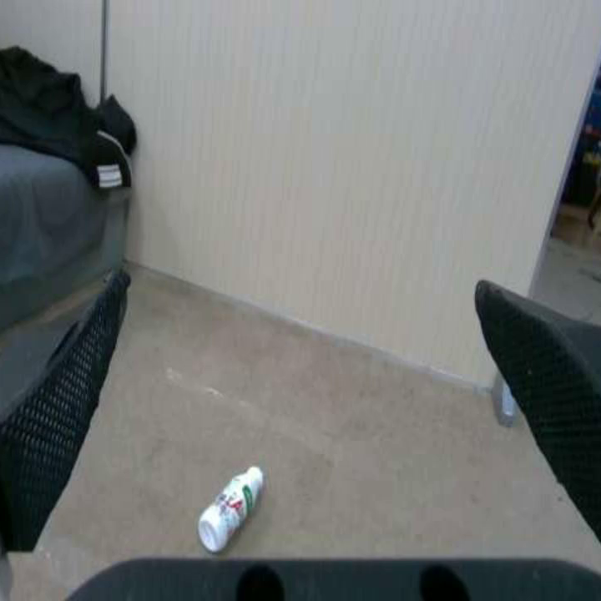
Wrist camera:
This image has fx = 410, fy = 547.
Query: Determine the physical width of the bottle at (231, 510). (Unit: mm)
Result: ~56 mm
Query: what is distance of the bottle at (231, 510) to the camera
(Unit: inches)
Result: ~24.7 in
